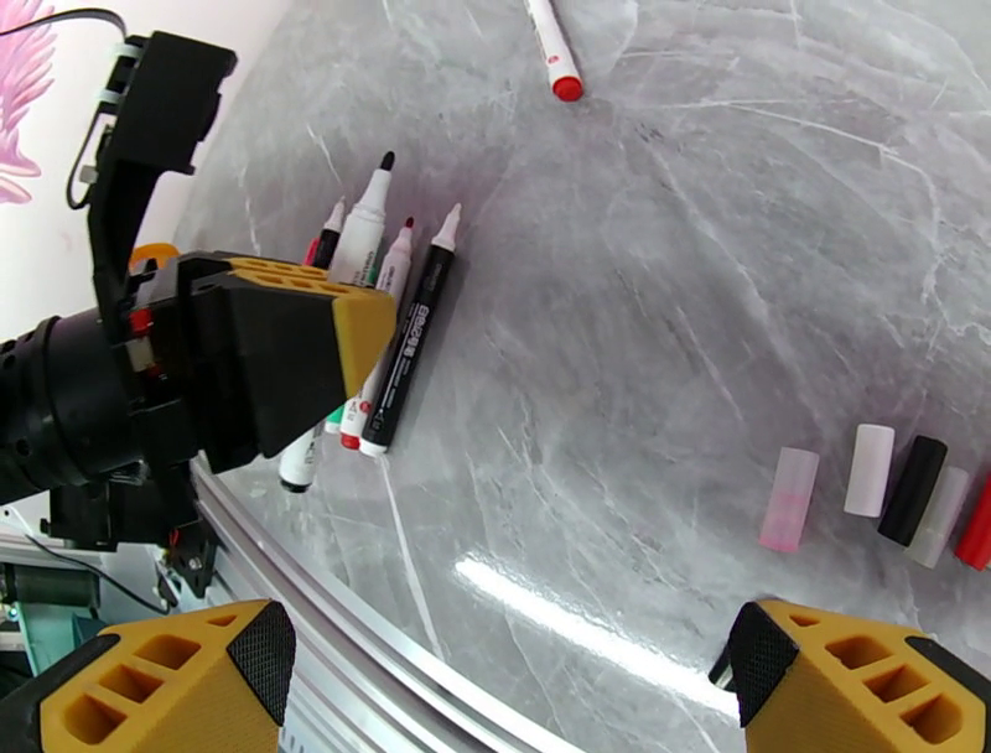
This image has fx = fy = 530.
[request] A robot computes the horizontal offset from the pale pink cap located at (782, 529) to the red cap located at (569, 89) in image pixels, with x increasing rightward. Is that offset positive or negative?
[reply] negative
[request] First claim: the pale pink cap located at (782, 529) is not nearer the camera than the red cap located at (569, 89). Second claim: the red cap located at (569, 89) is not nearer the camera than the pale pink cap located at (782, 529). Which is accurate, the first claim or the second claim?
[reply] the second claim
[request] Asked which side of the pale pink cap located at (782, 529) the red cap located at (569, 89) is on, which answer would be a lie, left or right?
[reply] right
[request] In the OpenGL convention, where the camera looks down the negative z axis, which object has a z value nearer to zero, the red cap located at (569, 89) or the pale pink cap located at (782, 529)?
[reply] the pale pink cap
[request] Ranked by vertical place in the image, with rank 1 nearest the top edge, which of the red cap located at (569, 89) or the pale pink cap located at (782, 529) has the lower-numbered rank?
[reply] the red cap
